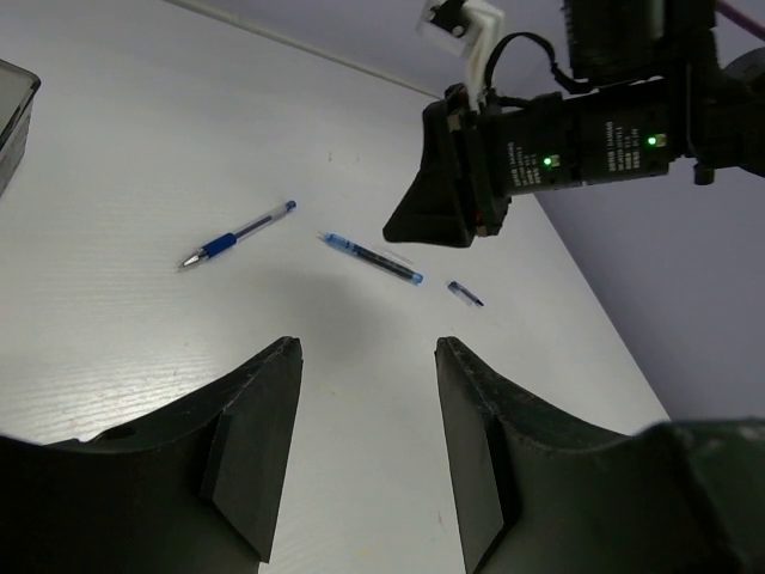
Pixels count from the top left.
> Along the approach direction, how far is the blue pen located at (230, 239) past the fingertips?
18.0 cm.
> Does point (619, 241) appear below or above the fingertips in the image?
Above.
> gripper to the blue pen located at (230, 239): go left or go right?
Left.
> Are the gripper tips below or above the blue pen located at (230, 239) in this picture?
Below.
